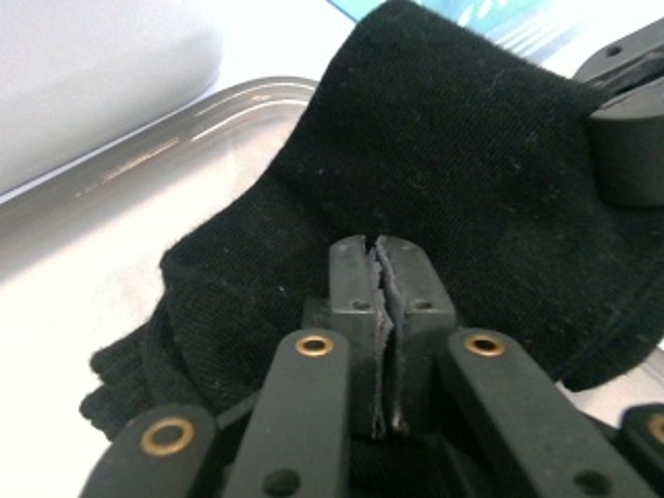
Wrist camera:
Along the viewing direction, how far away is the sock located at x=467, y=156? 91 millimetres
Please report the distance between the lens and the point at x=264, y=94. 158 millimetres
From the camera's viewpoint, is the point at x=640, y=71 closer in than the point at x=285, y=28? Reply YES or NO. YES
Compute the depth of the point at x=19, y=364 in camera coordinates. 104 millimetres
